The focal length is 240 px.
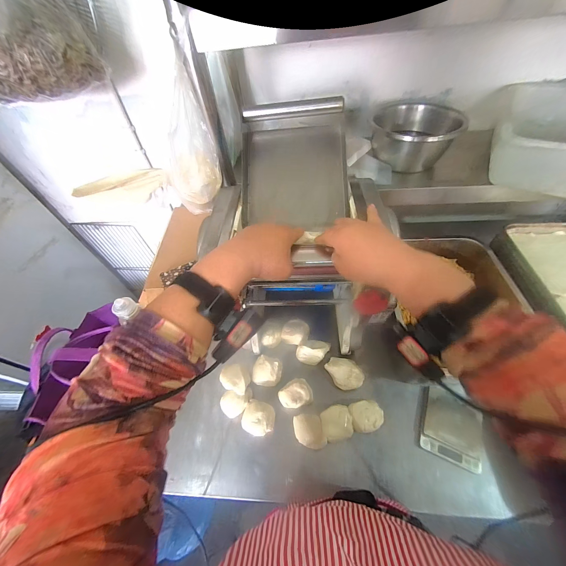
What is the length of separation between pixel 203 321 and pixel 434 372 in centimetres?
26.9

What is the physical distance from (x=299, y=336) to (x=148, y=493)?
447 millimetres

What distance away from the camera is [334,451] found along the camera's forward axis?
0.487 metres

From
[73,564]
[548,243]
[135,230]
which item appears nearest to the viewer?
[73,564]

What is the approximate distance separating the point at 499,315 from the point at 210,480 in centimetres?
55.9

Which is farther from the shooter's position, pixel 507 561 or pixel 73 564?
pixel 507 561

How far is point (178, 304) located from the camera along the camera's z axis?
0.762ft

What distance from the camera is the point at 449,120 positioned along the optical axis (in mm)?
499

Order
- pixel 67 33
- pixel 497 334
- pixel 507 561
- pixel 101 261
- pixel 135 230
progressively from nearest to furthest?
1. pixel 497 334
2. pixel 507 561
3. pixel 67 33
4. pixel 135 230
5. pixel 101 261

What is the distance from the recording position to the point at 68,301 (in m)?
1.065

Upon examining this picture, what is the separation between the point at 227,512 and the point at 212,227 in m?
0.707

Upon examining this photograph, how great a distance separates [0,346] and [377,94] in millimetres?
1411

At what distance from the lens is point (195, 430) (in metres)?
0.526

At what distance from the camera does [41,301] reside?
936 mm

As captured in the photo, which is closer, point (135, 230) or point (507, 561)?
point (507, 561)

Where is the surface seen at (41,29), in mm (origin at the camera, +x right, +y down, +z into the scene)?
(-440, -463, 434)

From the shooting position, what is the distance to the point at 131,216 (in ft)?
2.943

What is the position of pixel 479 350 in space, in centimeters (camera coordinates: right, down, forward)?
(16.9, 5.8, 20.5)

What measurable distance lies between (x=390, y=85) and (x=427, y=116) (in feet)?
0.456

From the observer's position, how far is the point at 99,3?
50.1 cm

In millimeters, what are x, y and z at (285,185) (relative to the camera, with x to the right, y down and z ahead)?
(5, -185, 450)

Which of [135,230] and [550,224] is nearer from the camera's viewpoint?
[550,224]

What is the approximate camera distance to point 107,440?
0.593 feet
